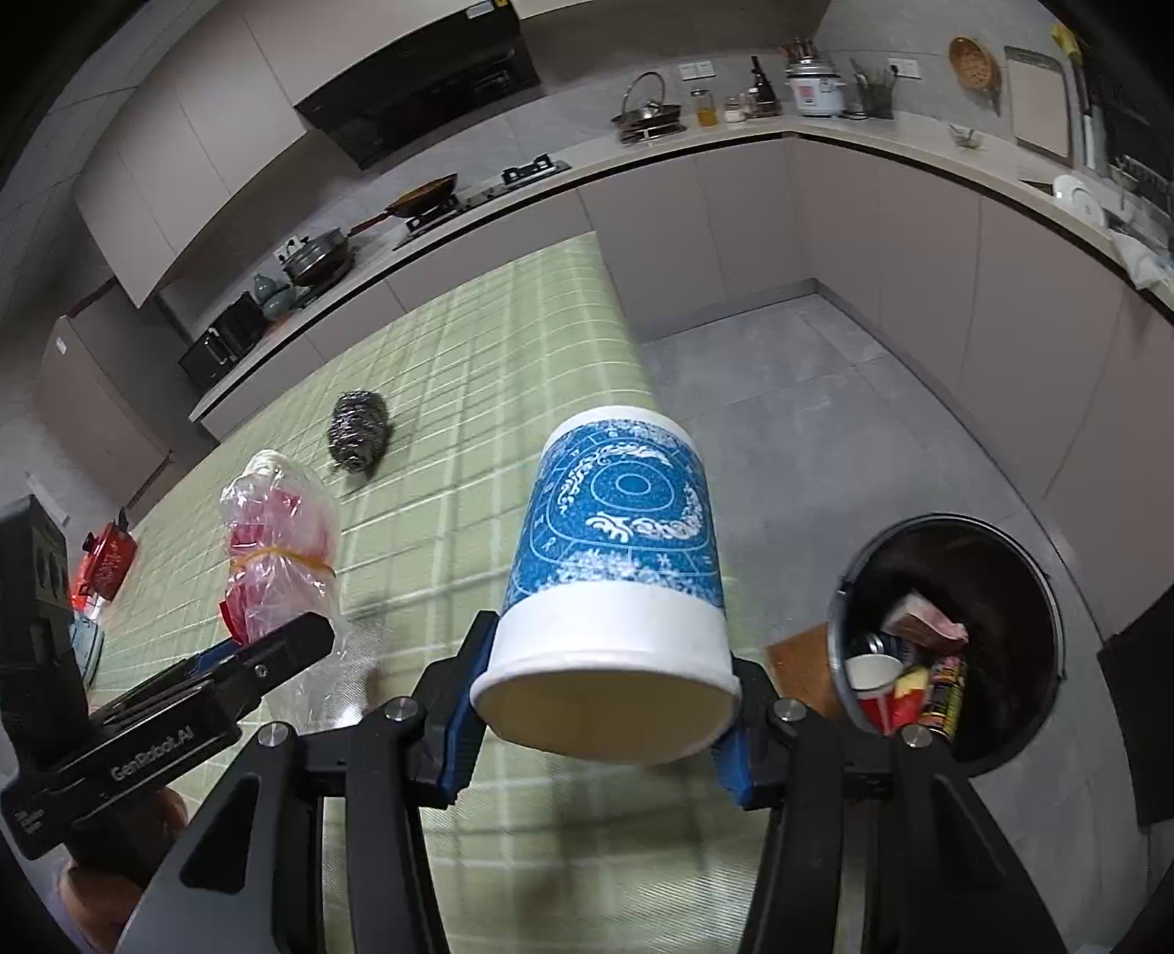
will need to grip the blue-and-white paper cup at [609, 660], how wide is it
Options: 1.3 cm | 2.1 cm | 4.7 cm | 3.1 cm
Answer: 4.7 cm
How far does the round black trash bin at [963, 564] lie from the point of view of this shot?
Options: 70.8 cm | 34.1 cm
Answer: 34.1 cm
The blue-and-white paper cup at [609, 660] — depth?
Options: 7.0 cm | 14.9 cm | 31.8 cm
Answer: 7.0 cm
